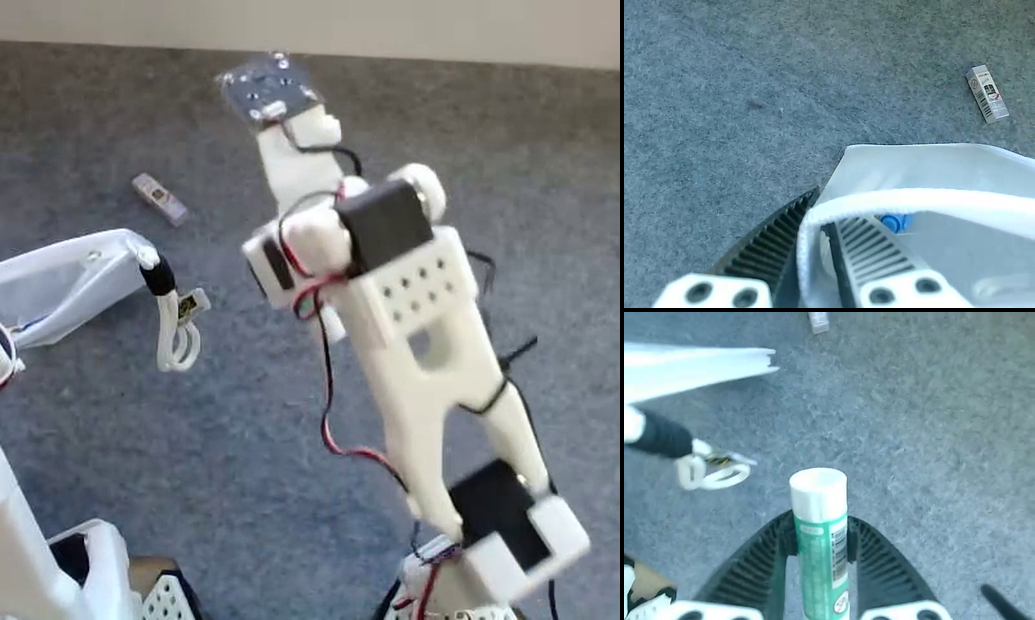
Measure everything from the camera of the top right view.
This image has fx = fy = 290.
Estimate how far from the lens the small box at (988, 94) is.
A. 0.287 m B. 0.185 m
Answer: A
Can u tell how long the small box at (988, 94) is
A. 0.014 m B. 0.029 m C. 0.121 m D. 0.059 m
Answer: D
